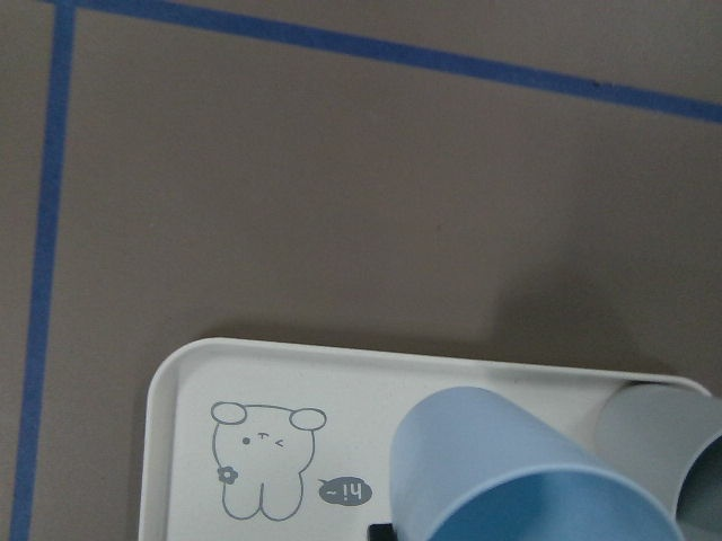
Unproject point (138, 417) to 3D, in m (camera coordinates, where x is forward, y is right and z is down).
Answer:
(0.271, -0.116, 0.075)

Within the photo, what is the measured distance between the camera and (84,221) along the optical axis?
0.857 ft

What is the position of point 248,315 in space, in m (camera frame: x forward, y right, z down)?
(0.271, -0.058, 0.021)

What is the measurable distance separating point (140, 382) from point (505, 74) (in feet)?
0.81

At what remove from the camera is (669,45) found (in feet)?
0.91

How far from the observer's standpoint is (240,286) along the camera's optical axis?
270 millimetres

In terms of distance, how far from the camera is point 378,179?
0.888 feet

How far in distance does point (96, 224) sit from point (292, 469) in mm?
161

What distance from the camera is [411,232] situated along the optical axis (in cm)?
27.4

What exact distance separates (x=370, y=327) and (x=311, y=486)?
91mm

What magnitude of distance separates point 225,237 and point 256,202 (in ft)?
0.08

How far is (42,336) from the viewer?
26.4 cm

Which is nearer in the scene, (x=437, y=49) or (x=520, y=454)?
(x=520, y=454)

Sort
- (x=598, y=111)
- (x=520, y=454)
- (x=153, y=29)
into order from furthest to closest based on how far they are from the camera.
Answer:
(x=598, y=111) > (x=153, y=29) > (x=520, y=454)

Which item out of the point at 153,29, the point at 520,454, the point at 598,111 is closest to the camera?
the point at 520,454

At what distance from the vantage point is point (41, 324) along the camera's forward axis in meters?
0.26

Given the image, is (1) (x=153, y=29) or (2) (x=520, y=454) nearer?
(2) (x=520, y=454)

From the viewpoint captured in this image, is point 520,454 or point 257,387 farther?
point 257,387

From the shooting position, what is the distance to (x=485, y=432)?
0.572ft

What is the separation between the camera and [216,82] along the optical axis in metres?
0.26

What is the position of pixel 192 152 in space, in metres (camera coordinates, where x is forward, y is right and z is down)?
(0.262, -0.085, -0.061)

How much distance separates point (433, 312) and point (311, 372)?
0.07 m

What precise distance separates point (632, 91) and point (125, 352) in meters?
0.30
